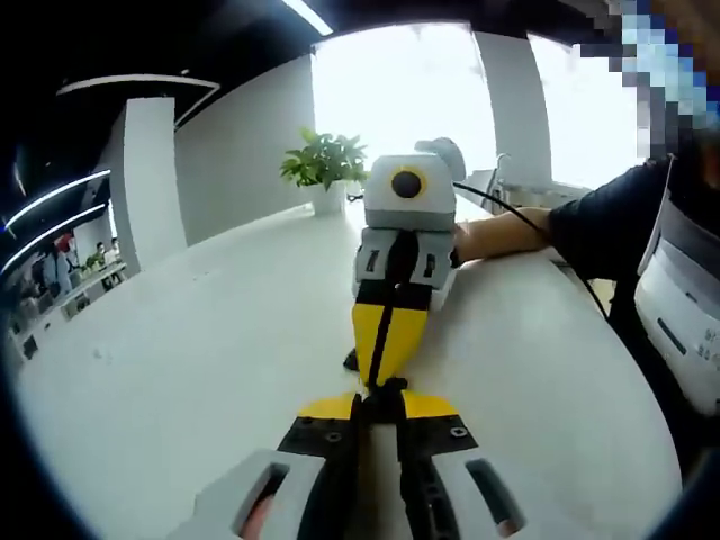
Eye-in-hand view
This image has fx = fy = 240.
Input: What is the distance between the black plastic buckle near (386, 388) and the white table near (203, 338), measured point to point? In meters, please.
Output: 0.195 meters
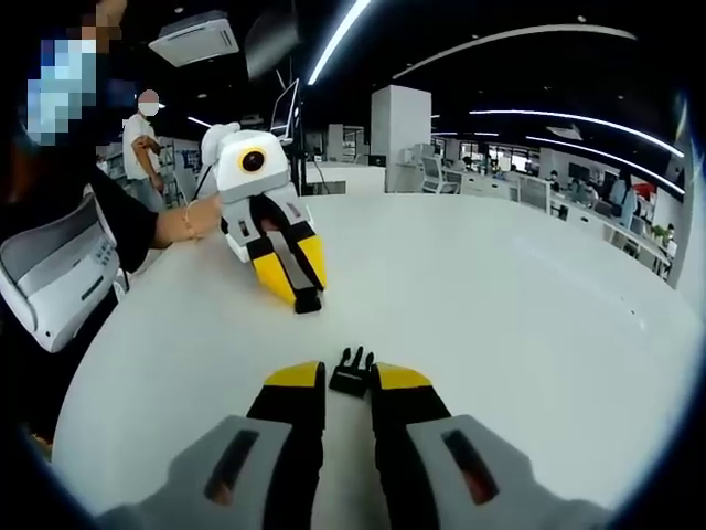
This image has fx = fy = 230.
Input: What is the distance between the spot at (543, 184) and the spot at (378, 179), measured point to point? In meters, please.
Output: 1.575 meters
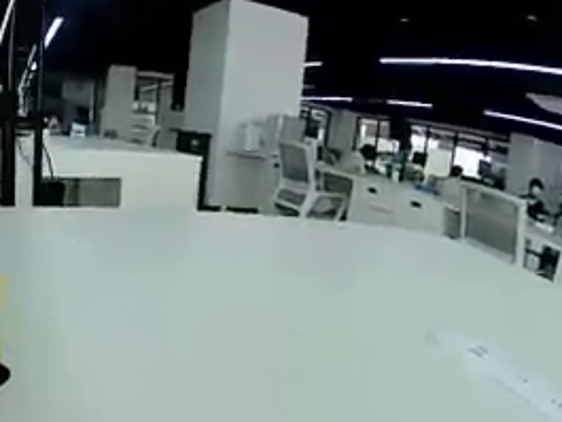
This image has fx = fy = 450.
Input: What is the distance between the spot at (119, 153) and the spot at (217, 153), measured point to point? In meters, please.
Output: 2.259 meters
